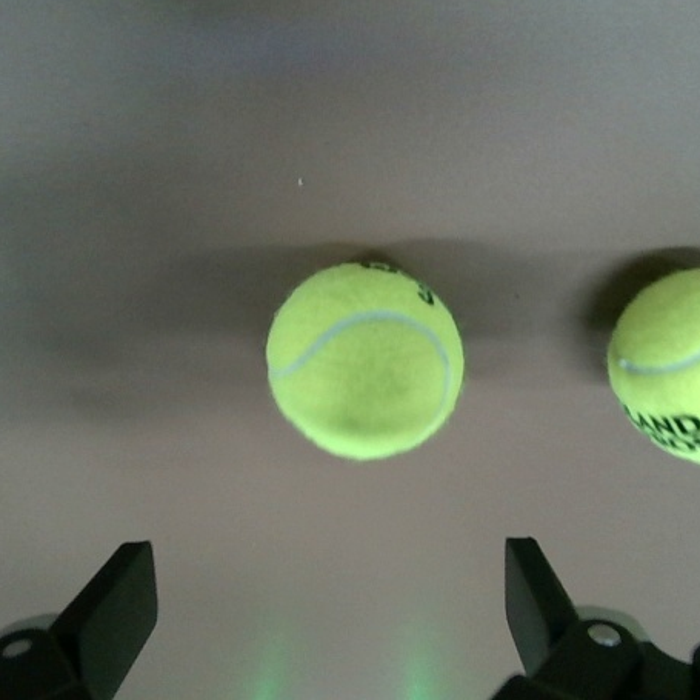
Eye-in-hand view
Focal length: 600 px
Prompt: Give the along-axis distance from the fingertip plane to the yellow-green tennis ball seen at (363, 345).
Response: I'd say 0.019 m.

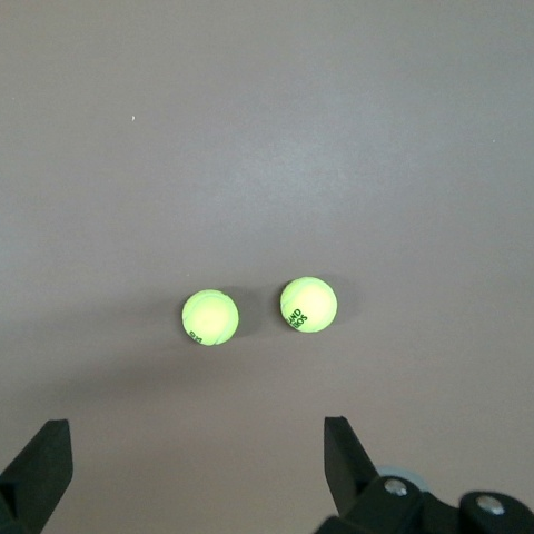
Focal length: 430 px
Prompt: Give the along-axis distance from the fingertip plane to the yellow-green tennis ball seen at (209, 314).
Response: I'd say 0.335 m.

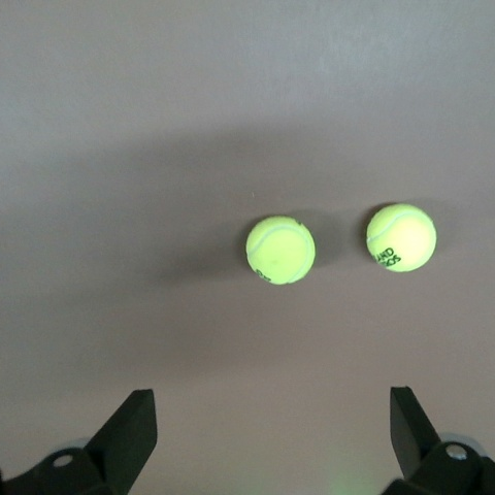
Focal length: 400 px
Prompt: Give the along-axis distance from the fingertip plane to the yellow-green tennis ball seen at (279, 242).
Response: I'd say 0.214 m.

